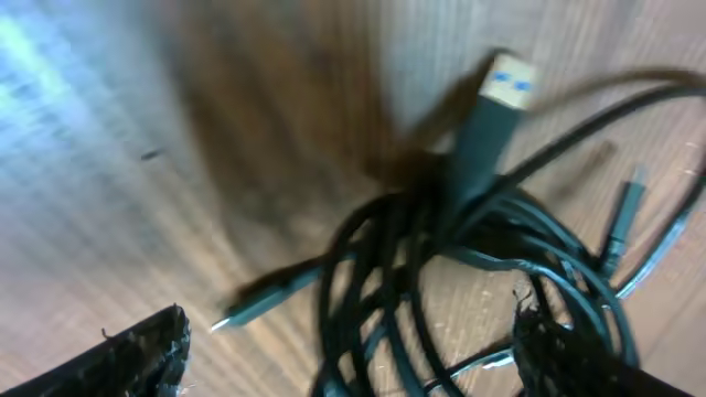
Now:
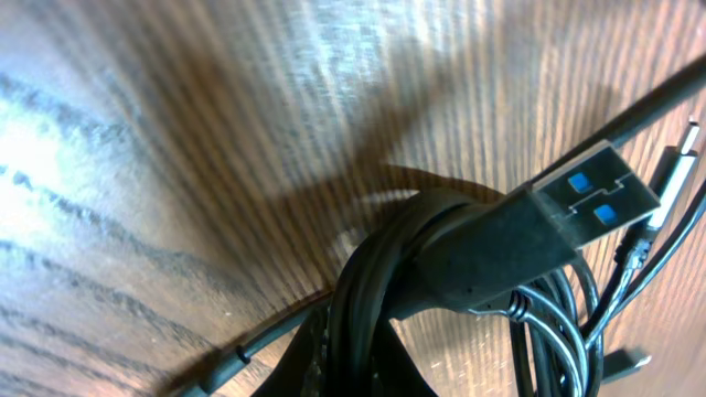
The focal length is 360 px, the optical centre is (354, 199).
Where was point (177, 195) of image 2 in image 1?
[341, 116]
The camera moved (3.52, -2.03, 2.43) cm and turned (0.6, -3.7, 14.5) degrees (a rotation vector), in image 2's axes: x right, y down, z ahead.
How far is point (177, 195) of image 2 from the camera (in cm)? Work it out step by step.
Match in image 1: (341, 116)
Lens distortion: small
Without the rotation = (341, 116) rotated by (-0.6, 3.7, -14.5) degrees = (344, 123)
Parallax in x = 344 - 177 = 167 px
Pixels from centre = 344 - 354 = -10 px
Depth = (focal length * move right - pixels from centre * move ahead) / parallax = (360 * 3.52 - (-10) * 2.43) / 167 = (1267.2 - (-24.3)) / 167 = 1291.5 / 167 = 7.7 cm
